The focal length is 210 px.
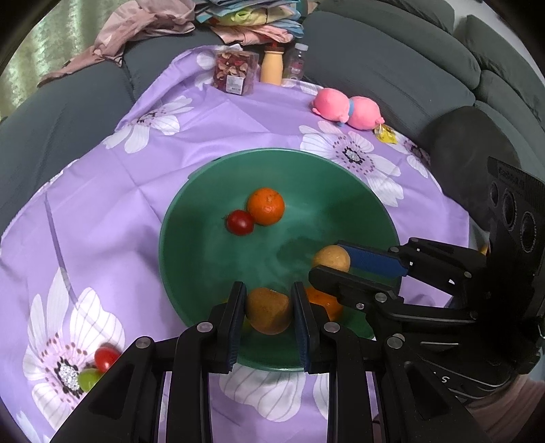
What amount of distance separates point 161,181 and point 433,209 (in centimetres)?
50.3

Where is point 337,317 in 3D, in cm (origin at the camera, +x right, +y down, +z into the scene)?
(5.9, 7.5, 17.0)

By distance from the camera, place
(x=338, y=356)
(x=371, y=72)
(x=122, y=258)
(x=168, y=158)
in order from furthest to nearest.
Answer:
(x=371, y=72)
(x=168, y=158)
(x=122, y=258)
(x=338, y=356)

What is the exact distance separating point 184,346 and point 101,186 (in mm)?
326

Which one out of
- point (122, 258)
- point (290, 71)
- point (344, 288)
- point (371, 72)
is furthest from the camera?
point (290, 71)

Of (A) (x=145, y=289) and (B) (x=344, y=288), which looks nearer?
(B) (x=344, y=288)

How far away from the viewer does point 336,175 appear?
21.1 cm

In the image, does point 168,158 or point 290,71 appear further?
point 290,71

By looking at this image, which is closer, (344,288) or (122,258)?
(344,288)

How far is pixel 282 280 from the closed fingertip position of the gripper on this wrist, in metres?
0.089

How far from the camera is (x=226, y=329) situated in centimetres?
7.7

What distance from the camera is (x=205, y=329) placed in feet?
0.245

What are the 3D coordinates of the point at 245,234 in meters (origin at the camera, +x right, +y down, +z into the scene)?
(-0.030, 0.001, 0.234)

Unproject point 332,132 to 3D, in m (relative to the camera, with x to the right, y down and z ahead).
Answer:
(0.135, -0.226, 0.417)

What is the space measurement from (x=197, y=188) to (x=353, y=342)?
6.97 inches

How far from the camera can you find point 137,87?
0.332 m

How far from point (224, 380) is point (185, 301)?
75mm

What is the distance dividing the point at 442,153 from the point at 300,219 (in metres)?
0.477

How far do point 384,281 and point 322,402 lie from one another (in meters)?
0.117

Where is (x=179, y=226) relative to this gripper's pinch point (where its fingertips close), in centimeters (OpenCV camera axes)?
(-8.0, -4.1, 4.1)

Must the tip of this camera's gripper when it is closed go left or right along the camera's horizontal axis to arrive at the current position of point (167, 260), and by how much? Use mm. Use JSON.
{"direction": "left", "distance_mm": 78}

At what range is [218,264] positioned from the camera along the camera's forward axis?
21.5 centimetres

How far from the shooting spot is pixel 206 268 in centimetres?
20.7

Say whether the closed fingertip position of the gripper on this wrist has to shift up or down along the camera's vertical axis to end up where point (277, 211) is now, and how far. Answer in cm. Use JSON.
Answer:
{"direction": "up", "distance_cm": 5.9}

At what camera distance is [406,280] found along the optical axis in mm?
237

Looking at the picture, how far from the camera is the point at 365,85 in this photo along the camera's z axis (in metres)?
0.460

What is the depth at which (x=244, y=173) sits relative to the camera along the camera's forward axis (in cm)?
21.9
